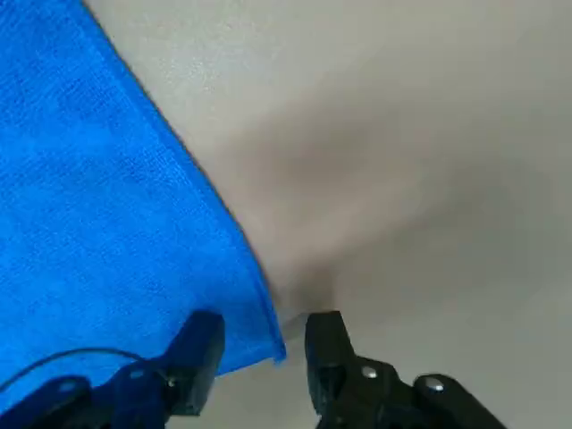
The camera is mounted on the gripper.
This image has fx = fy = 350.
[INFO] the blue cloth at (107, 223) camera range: 158 mm.
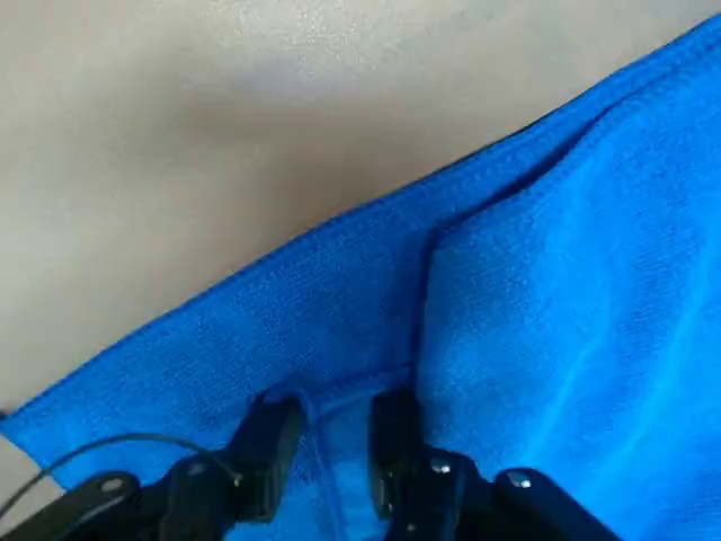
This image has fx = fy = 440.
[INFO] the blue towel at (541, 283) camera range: 139 mm.
